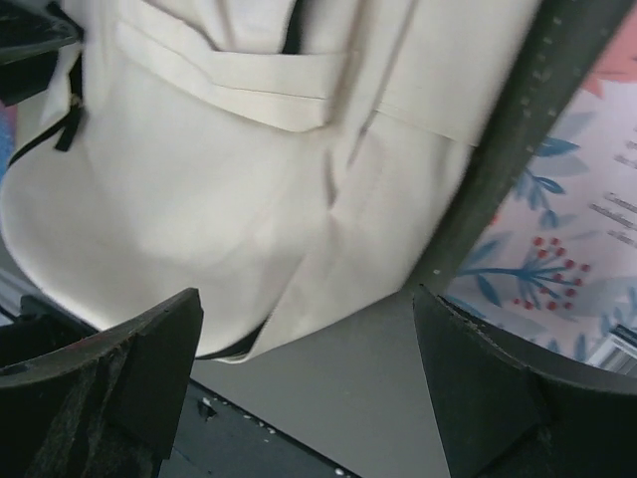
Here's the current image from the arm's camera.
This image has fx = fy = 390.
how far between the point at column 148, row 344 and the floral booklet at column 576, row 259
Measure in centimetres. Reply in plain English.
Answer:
As the crow flies, the point at column 148, row 344 to the floral booklet at column 576, row 259 is 13.4cm.
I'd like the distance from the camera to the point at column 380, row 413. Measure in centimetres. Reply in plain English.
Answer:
The depth at the point at column 380, row 413 is 20.7cm.
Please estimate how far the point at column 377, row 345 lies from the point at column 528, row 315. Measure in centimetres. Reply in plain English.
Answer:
The distance separating the point at column 377, row 345 and the point at column 528, row 315 is roughly 8.4cm.
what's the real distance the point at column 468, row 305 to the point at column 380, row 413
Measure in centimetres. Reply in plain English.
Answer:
A straight line from the point at column 468, row 305 to the point at column 380, row 413 would be 9.0cm long.
